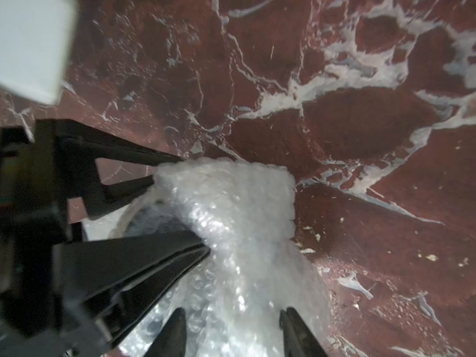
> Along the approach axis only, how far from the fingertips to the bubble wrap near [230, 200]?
1.4 inches.
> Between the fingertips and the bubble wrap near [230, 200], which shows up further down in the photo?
The fingertips.
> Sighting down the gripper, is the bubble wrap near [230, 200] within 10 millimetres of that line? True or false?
False.
